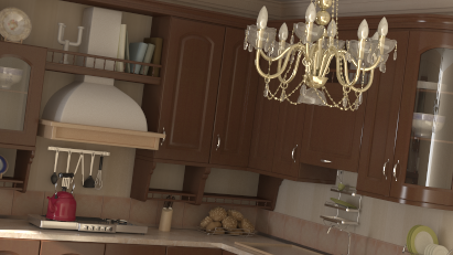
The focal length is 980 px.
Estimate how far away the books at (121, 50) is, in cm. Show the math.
Opposite edges: (125, 23), (119, 71)
True size ≈ 31.0 cm
Apparent size = sqrt((125 - 119)^2 + (71 - 23)^2) = 48 px
Depth = focal length * true size / apparent size = 980 * 31.0 / 48 = 632.9 cm
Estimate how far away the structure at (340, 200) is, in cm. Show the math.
Opposite edges: (340, 170), (340, 229)
True size ≈ 36.3 cm
Apparent size = 229 - 170 = 59 px
Depth = focal length * true size / apparent size = 980 * 36.3 / 59 = 602.9 cm
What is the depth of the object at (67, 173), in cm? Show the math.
Opposite edges: (68, 151), (67, 190)
True size ≈ 25.3 cm
Apparent size = sqrt((68 - 67)^2 + (190 - 151)^2) = 39 px
Depth = focal length * true size / apparent size = 980 * 25.3 / 39 = 635.7 cm
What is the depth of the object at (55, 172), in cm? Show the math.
Opposite edges: (56, 151), (54, 185)
True size ≈ 21.8 cm
Apparent size = sqrt((56 - 54)^2 + (185 - 151)^2) = 34 px
Depth = focal length * true size / apparent size = 980 * 21.8 / 34 = 628.4 cm
